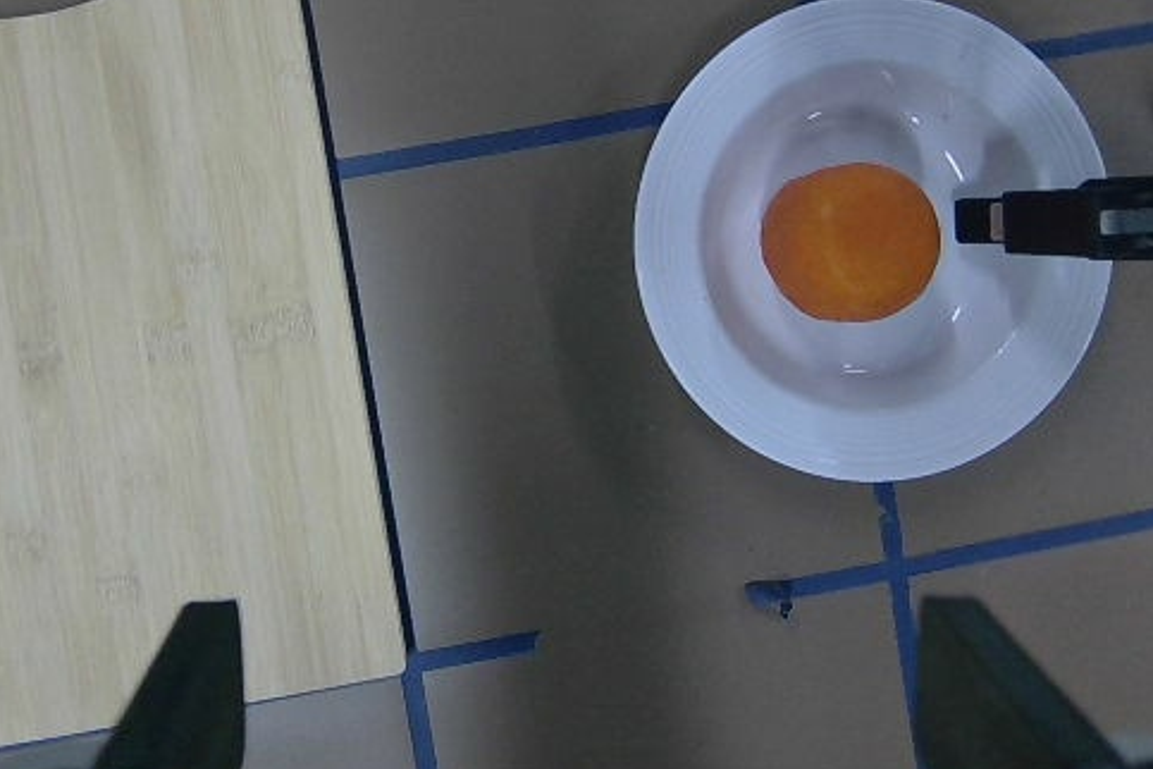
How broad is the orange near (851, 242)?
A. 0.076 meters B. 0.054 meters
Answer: A
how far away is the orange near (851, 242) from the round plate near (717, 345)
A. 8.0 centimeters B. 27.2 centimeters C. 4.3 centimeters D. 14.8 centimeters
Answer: A
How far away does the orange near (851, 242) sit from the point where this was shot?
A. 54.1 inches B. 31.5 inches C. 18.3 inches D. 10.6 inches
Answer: C
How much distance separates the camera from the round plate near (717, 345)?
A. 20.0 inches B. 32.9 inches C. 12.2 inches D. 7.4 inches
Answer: A
